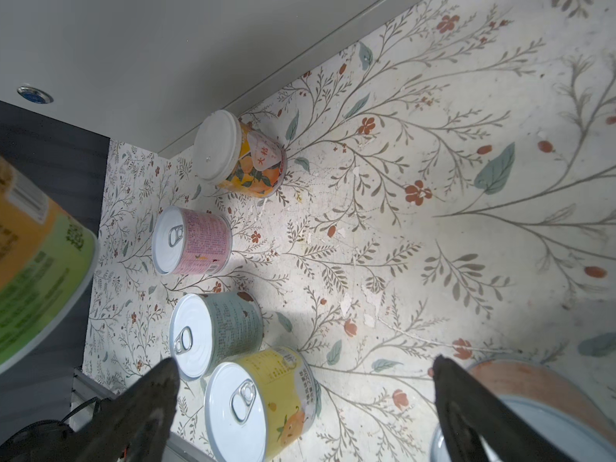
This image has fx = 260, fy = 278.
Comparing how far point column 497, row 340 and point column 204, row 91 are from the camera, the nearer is point column 497, row 340.
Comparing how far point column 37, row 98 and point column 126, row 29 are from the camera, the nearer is point column 126, row 29.
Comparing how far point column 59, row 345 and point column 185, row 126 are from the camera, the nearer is point column 185, row 126.
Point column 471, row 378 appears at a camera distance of 7.8 cm.
